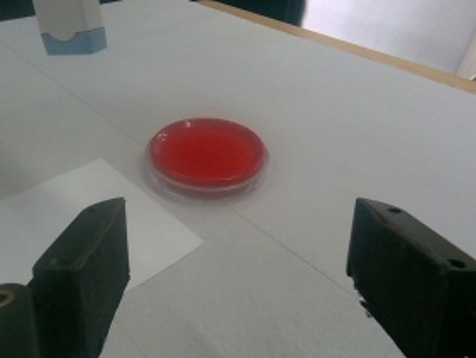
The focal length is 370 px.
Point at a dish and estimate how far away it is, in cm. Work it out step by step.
Location: (209, 155)
Edge pixels: (147, 149), (265, 162)
Size in the image = sqrt((265 - 147)^2 + (162 - 149)^2) = 119 px
True size ≈ 7.6 cm
Distance from the camera = focal length * true size / size in the image = 370 * 7.6 / 119 = 23.6 cm
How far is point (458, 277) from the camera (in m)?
0.062
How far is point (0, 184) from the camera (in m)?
0.230
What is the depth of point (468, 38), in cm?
135.7
